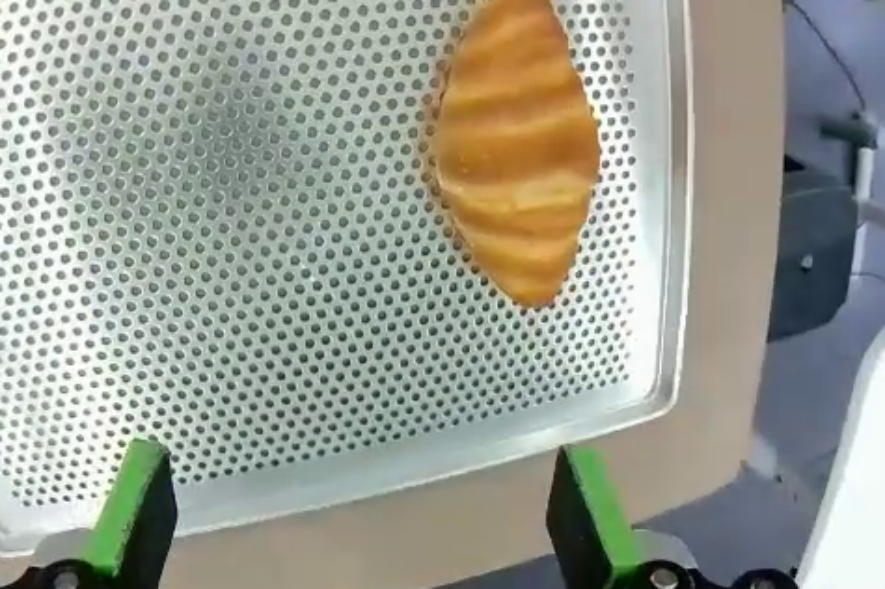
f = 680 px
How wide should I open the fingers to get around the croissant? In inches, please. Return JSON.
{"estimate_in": 2.8}

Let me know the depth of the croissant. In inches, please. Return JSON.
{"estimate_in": 10.2}

